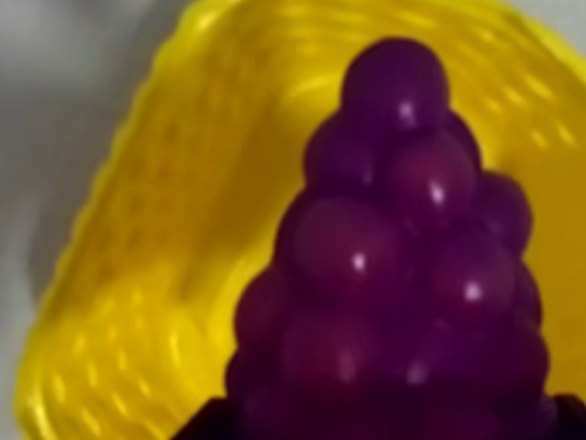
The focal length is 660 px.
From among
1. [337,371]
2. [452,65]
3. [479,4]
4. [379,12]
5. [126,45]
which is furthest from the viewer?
[126,45]

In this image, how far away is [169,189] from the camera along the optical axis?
257 mm

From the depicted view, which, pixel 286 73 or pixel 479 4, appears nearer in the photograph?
pixel 479 4

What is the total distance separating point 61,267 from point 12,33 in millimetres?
167

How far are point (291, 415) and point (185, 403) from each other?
221 mm

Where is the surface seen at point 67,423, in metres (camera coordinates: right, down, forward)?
(-0.085, 0.073, 0.224)

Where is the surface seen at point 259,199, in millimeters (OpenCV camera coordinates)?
(-16, -10, 308)

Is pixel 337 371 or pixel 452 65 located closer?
pixel 337 371

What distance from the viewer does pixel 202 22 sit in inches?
7.77

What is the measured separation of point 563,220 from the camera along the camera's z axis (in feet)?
0.86

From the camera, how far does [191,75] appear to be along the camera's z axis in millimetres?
217

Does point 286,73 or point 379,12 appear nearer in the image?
point 379,12

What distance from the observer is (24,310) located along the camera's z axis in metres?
0.32

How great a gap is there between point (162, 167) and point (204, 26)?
6.0 centimetres

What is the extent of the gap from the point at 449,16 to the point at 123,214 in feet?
0.42

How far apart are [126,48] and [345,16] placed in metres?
0.12

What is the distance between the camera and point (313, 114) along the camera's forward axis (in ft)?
0.99

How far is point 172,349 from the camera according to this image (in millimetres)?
314

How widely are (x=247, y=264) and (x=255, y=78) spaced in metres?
0.09

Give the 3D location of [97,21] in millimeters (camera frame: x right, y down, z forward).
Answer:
(-98, -98, 305)

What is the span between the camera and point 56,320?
8.10 inches

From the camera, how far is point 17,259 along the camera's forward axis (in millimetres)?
317

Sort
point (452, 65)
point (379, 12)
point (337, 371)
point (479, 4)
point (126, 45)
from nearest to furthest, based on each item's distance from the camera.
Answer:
1. point (337, 371)
2. point (479, 4)
3. point (379, 12)
4. point (452, 65)
5. point (126, 45)
